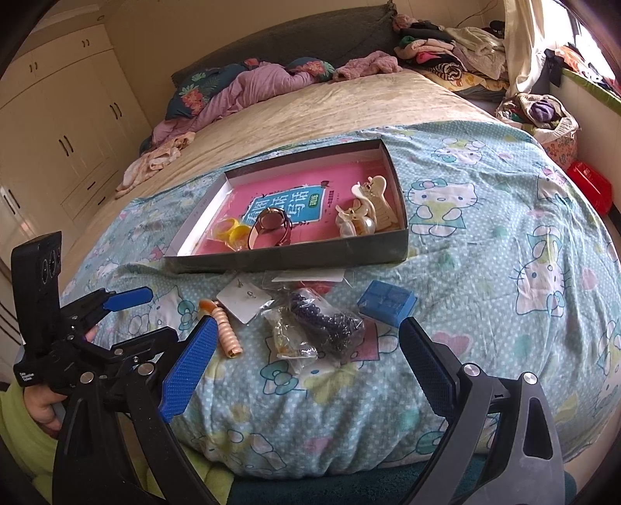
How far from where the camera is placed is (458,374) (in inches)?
2.56

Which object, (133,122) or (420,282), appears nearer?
(420,282)

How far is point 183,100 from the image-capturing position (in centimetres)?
110.7

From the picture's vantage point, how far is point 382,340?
17.9 cm

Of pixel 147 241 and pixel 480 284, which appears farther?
pixel 147 241

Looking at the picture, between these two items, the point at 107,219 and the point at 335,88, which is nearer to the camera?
the point at 107,219

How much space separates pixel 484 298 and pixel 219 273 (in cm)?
29.0

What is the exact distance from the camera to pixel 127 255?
43.3 centimetres

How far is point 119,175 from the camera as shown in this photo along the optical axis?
184.4 centimetres

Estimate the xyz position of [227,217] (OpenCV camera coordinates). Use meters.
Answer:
(-0.131, -0.061, 0.369)

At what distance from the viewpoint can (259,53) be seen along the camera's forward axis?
145.3cm

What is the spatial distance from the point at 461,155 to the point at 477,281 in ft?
0.856

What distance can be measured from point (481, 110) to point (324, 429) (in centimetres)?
80.3

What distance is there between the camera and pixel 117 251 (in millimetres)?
464

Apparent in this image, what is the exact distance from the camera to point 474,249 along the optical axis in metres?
0.197

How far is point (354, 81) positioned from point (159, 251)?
1236 millimetres

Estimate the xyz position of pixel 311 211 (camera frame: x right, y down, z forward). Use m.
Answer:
(0.004, -0.058, 0.310)

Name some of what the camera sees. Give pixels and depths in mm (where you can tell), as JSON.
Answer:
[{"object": "blue case", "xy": [386, 305], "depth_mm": 178}, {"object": "brown watch", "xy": [272, 227], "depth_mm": 305}, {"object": "orange spiral clip", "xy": [225, 326], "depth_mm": 224}, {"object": "small bag", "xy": [289, 342], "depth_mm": 194}, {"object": "wardrobe", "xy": [58, 117]}, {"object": "dark shallow box", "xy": [398, 243], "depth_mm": 207}]
